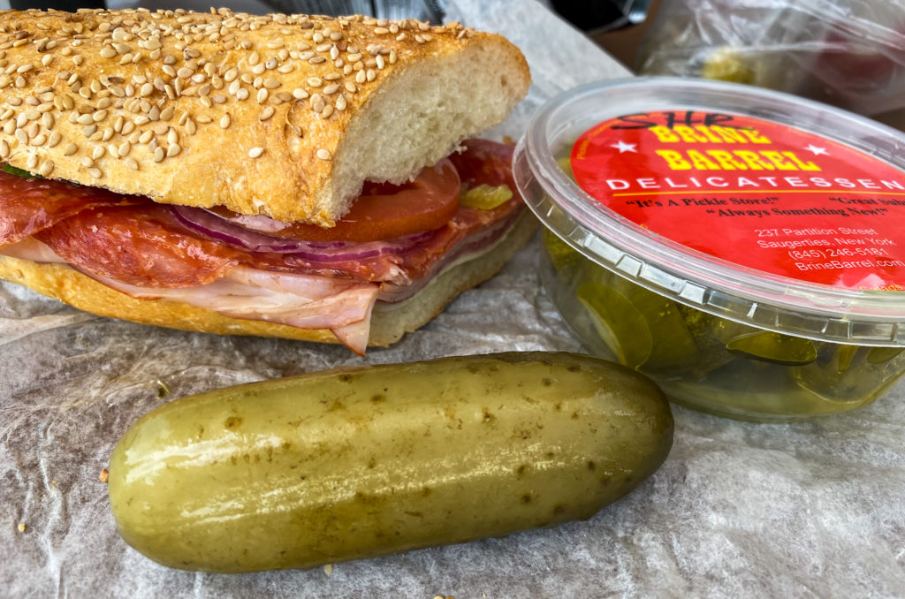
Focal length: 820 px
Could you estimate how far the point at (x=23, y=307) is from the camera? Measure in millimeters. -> Estimated at 236 mm.
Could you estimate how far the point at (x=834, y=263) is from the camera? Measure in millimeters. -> Estimated at 191 mm.
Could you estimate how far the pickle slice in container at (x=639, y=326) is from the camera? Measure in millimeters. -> Estimated at 200 mm.
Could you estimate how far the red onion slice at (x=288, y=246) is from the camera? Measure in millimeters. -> Estimated at 209 mm.
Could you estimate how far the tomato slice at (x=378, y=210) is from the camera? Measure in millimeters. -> Estimated at 210 mm.
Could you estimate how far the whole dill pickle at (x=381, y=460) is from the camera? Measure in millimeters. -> Estimated at 161 mm.
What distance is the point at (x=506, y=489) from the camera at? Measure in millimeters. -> I'd say 163 mm.
